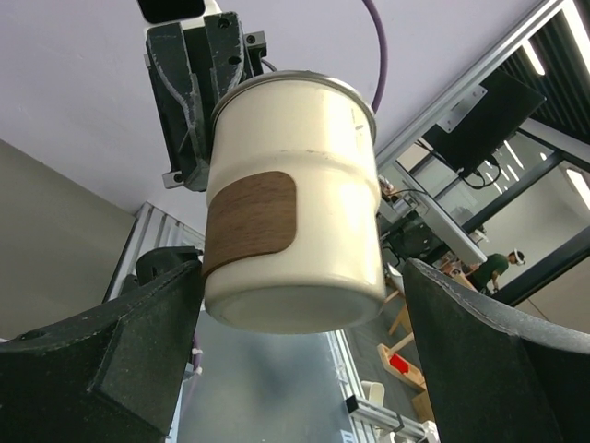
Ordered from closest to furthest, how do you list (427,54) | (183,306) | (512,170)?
(183,306), (427,54), (512,170)

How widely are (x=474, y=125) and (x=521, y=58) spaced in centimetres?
382.2

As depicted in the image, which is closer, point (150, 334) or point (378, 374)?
point (150, 334)

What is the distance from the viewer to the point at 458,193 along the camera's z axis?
5.50m

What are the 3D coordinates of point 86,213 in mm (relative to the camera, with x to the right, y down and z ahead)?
(-348, -14, 583)

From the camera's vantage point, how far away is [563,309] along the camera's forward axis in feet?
10.41

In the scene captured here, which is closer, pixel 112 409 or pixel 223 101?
pixel 112 409

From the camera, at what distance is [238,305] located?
0.379 feet

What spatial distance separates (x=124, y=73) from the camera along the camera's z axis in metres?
0.58

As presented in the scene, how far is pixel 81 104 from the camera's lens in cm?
60.5

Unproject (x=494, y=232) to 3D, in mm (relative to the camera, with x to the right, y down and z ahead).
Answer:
(2646, 136, 4855)

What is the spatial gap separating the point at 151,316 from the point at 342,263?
2.22 inches

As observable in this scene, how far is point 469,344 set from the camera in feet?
0.29

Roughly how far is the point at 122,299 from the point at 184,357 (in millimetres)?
37

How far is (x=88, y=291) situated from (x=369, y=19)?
0.61 m

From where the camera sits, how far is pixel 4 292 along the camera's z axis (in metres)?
0.40

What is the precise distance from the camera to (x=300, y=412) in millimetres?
619

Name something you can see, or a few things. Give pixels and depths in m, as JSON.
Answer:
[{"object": "cream cup", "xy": [290, 231], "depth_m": 0.109}]
